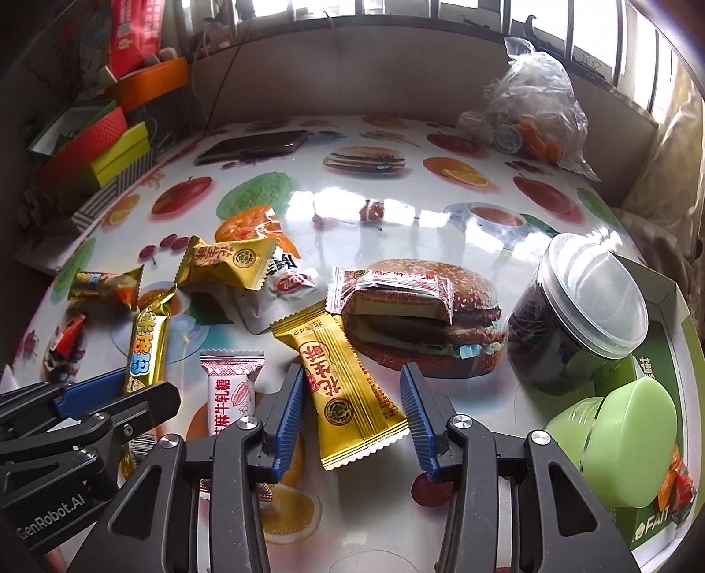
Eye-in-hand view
Prompt: Give me the direct distance from pixel (492, 447) to the white-and-red nougat packet located at (229, 388). Answer in inches. Use a full sentence.
Response: Pixel (492, 447) and the white-and-red nougat packet located at (229, 388) sit about 4.1 inches from each other.

Prompt: Determine the distance from pixel (126, 324) to the small gold peanut-candy packet located at (348, 388). Answer in inches. Use a full sentence.
Response: The 3D distance between pixel (126, 324) and the small gold peanut-candy packet located at (348, 388) comes to 6.9 inches.

Prompt: Can you tell how far the glossy fruit-and-burger printed tabletop located at (397, 221) is from the camera? Answer in inches. Use a full sentence.
Response: Along the camera's viewing axis, the glossy fruit-and-burger printed tabletop located at (397, 221) is 8.2 inches out.

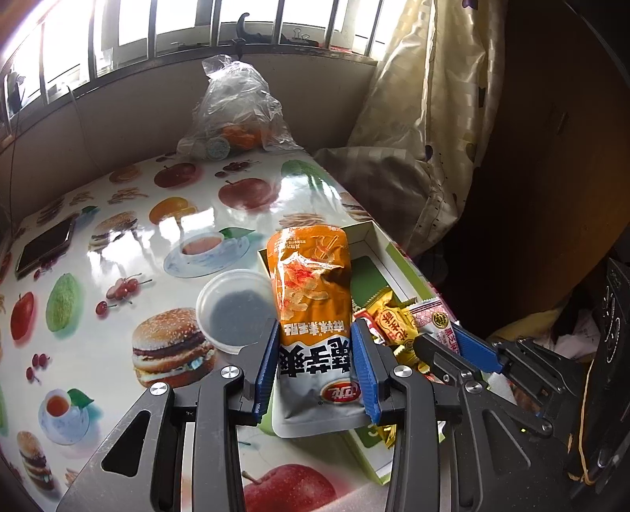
Prompt: Give me the direct distance from the table located at (118, 244) to the box located at (372, 232). Answer in inches. Use a full sentence.
Response: The table located at (118, 244) and the box located at (372, 232) sit about 13.8 inches from each other.

Prompt: Determine the distance from pixel (234, 394) to the chip bag located at (311, 299). Answer in inches. Use a full sentence.
Response: The 3D distance between pixel (234, 394) and the chip bag located at (311, 299) comes to 2.5 inches.

Prompt: Can you tell how far pixel (212, 74) is from the camera? Answer in inches. Use a full sentence.
Response: Along the camera's viewing axis, pixel (212, 74) is 11.5 inches out.

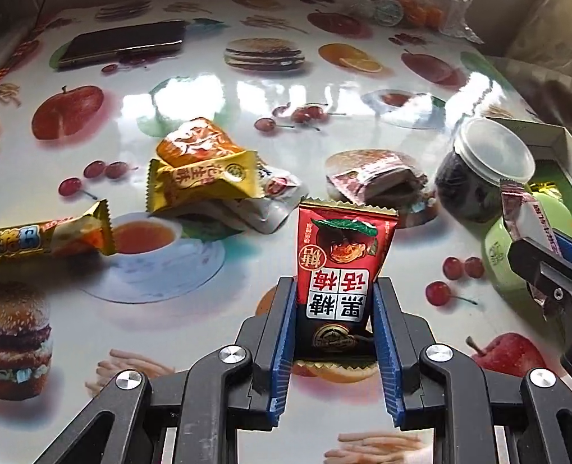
Prompt: Give me the direct distance from the phone located at (126, 43) to the fruit-print table located at (198, 105). Answer in inches. Use a full sentence.
Response: The phone located at (126, 43) and the fruit-print table located at (198, 105) sit about 6.4 inches from each other.

Prompt: Determine the distance from the red plum-candy packet located at (342, 256) to the red-white packet located at (378, 180). Answer in inches. Use a full sentence.
Response: The 3D distance between the red plum-candy packet located at (342, 256) and the red-white packet located at (378, 180) comes to 5.7 inches.

Prompt: Can you tell how far the red plum-candy packet located at (342, 256) is from the camera? Answer in inches. Use a full sentence.
Response: Along the camera's viewing axis, the red plum-candy packet located at (342, 256) is 4.7 inches out.

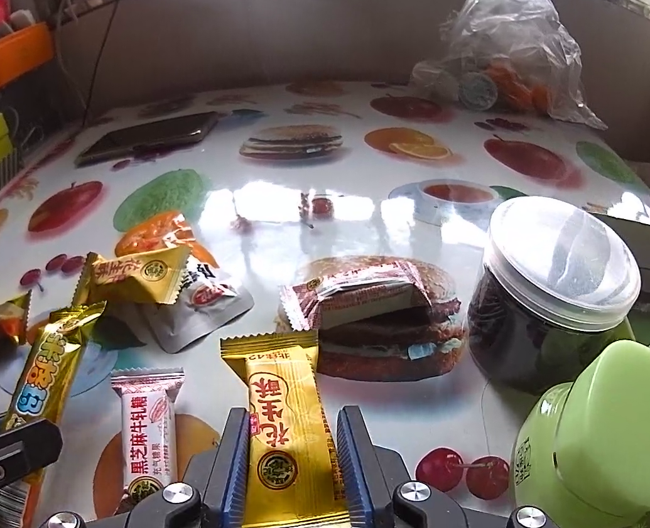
Prompt: Give me the direct distance from pixel (135, 431) to pixel (200, 58). Answer in inches. Use a full sentence.
Response: Pixel (135, 431) and pixel (200, 58) sit about 22.7 inches from each other.

Prompt: Determine the distance from pixel (138, 402) to pixel (453, 337). Answer in inches. Use a full sentence.
Response: The 3D distance between pixel (138, 402) and pixel (453, 337) comes to 5.7 inches.

Prompt: Can you tell how far pixel (476, 131) is from the camera? Answer in inches. Use a full sentence.
Response: Along the camera's viewing axis, pixel (476, 131) is 14.4 inches out.

